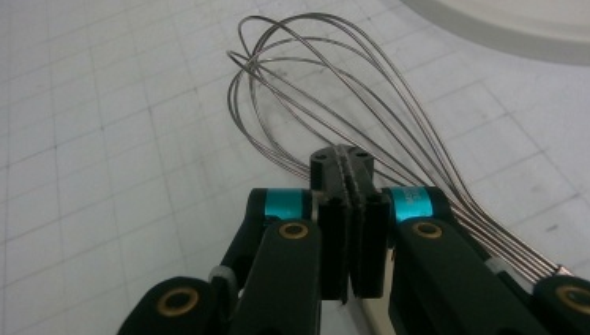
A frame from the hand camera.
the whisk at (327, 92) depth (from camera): 156 mm
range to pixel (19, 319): 132 mm
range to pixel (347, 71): 159 mm
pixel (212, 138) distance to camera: 154 mm
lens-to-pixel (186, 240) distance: 135 mm
